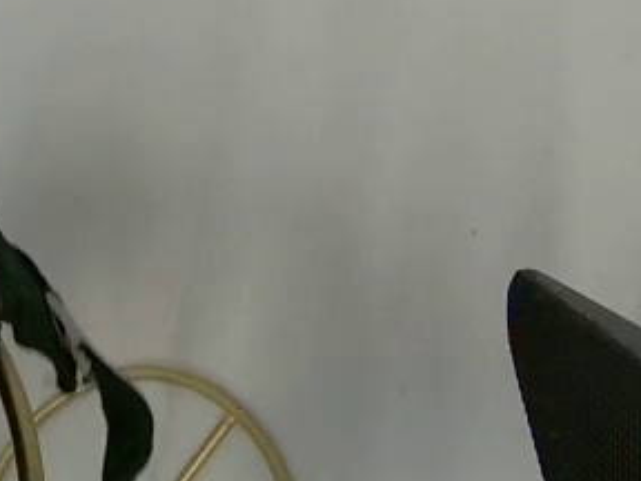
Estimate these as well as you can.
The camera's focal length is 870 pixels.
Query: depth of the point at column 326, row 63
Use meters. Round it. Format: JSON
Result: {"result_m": 0.38}
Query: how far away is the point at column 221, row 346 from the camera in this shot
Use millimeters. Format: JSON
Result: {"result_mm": 357}
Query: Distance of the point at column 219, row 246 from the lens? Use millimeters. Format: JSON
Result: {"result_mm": 372}
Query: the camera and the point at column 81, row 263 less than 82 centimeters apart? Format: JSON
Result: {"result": true}
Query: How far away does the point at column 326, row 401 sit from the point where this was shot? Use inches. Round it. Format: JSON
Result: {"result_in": 13}
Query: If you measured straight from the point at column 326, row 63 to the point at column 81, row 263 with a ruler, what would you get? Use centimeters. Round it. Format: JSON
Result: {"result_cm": 14}
